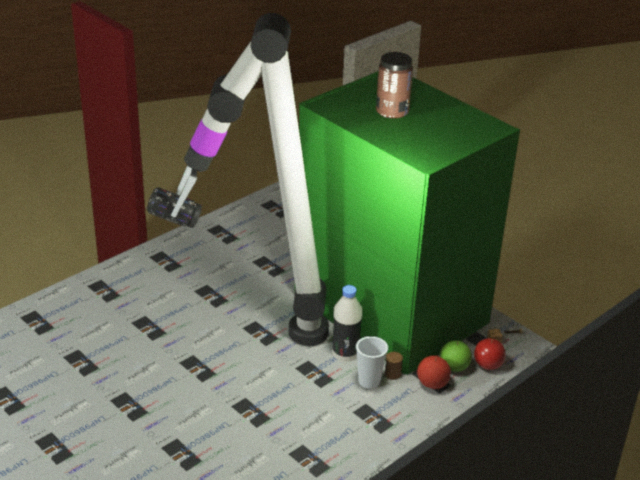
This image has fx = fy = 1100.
For the jar @ column 167, row 204 and the surface at column 339, row 0, which is farther from the camera? Reply in plain English.
Ranking the jar @ column 167, row 204 and the surface at column 339, row 0 by depth, the farther comes out as the surface at column 339, row 0.
Tell me the distance between the camera and the surface at column 381, row 418. I need it in m. Reply in plain English.
The camera's distance to the surface at column 381, row 418 comes out to 2.50 m.
Range to the bottle @ column 346, row 326? I need it in m. Reply in plain English.
Looking through the camera, the bottle @ column 346, row 326 is about 2.59 m away.
Depth comparison between the surface at column 538, row 156 and the surface at column 335, row 278: which is farther? Reply in plain English.
Of the surface at column 538, row 156 and the surface at column 335, row 278, the more distant from the viewpoint is the surface at column 538, row 156.
How far does the cup @ column 371, row 361 lie from the point of view of this shot? I need it in m. Reply in plain English.
The estimated depth of the cup @ column 371, row 361 from the camera is 2.52 m.
depth of the cylinder @ column 393, row 366
I need it in m. Reply in plain English.
The image puts the cylinder @ column 393, row 366 at a depth of 2.58 m.
How far would I have to move to get from the bottle @ column 346, row 326 to the cylinder @ column 393, row 366 in a straight line? I need it in m. Reply in plain English.
The distance from the bottle @ column 346, row 326 to the cylinder @ column 393, row 366 is 0.14 m.
